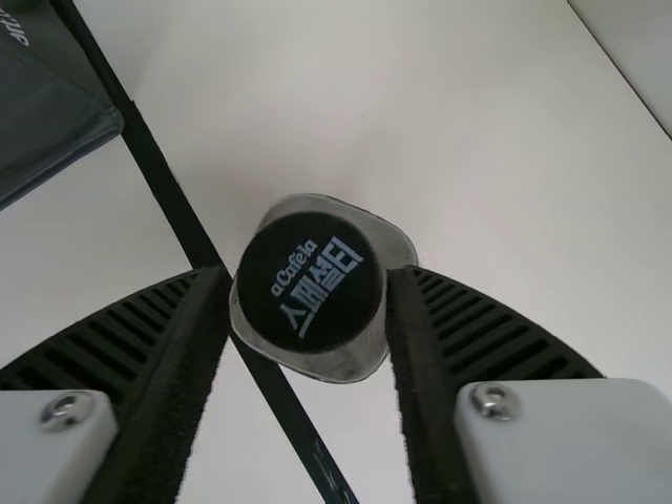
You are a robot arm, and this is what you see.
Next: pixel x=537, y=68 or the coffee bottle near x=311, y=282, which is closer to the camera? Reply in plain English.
In the comparison between pixel x=537, y=68 and the coffee bottle near x=311, y=282, the closer to the camera is the coffee bottle near x=311, y=282.

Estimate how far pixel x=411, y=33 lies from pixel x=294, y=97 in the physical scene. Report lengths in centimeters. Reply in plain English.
Going straight from pixel x=294, y=97 to pixel x=411, y=33 covers 9.6 centimeters.

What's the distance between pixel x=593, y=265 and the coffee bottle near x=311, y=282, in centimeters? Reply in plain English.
The real-world distance between pixel x=593, y=265 and the coffee bottle near x=311, y=282 is approximately 24.2 centimeters.

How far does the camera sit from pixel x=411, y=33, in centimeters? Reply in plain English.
From where the picture was taken, pixel x=411, y=33 is about 29.4 centimeters away.

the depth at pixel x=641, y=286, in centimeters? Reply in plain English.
The distance between the camera and pixel x=641, y=286 comes out to 26.7 centimeters.

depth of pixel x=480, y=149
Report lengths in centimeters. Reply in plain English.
The camera sees pixel x=480, y=149 at a depth of 28.2 centimeters.

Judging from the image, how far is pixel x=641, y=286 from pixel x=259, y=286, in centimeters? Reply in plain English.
In the real scene, pixel x=641, y=286 and pixel x=259, y=286 are separated by 27.2 centimeters, point to point.

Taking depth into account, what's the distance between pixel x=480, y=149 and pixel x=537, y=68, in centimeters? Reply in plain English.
From pixel x=480, y=149 to pixel x=537, y=68 it is 7.2 centimeters.

